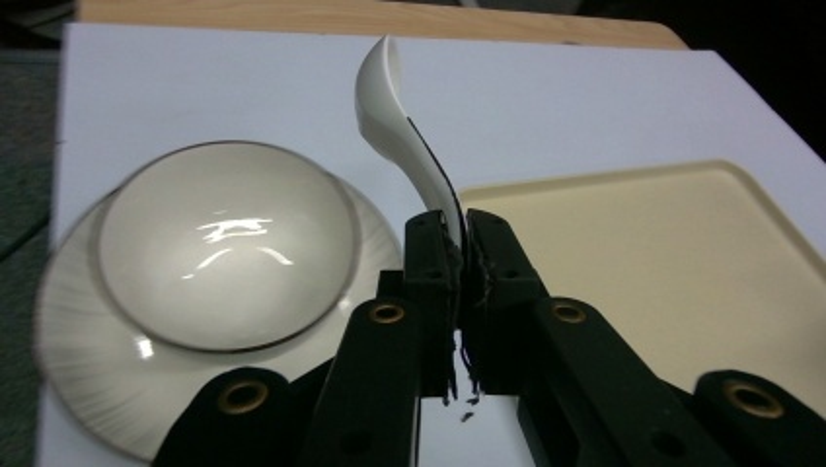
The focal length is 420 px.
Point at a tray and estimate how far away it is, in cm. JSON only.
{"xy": [663, 242], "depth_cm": 37.3}
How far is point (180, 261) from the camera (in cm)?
21.5
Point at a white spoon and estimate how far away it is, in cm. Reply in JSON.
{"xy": [390, 135], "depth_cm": 12.0}
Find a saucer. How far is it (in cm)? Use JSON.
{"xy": [127, 380], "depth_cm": 19.9}
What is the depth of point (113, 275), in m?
0.178
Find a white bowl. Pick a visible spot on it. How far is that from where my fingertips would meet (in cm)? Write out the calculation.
Where the fingertips would meet: at (449, 261), depth: about 11.4 cm
White bowl: at (228, 236), depth: about 23.3 cm
Ahead = object depth - fingertip depth = 23.3 - 11.4 = 11.9 cm
Right of the fingertips: about -11.1 cm
Down from the fingertips: about -0.6 cm
Distance = sqrt(ahead^2 + right^2 + down^2) = sqrt(11.9^2 + (-11.1)^2 + (-0.6)^2) = 16.3 cm
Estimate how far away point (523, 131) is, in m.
0.406
